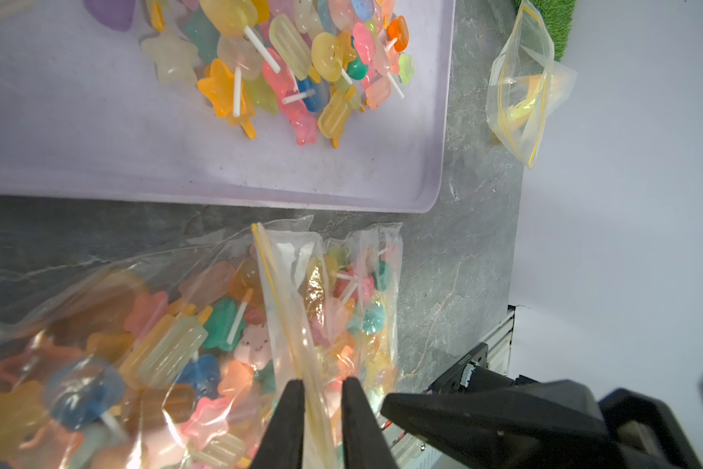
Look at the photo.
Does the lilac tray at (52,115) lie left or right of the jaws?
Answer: left
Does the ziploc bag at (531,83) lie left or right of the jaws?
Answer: right
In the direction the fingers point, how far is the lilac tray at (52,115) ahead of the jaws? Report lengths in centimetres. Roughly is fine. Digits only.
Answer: 4
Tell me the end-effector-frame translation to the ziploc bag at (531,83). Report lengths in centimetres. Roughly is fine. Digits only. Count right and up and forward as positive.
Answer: [26, 10, 31]
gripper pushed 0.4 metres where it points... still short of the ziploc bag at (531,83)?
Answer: nope
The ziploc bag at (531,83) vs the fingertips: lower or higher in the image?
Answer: higher
